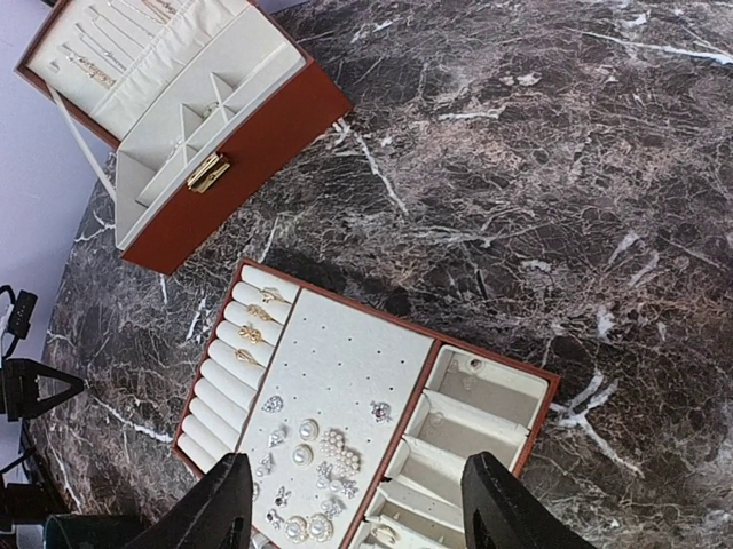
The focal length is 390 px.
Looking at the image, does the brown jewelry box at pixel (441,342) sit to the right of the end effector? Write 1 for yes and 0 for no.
1
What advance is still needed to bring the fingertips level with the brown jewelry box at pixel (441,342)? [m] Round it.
About 0.09 m
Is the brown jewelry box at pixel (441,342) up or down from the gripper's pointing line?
Down
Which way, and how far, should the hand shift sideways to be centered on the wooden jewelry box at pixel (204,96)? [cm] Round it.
17 cm to the left
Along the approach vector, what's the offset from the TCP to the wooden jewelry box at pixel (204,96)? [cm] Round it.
About 37 cm
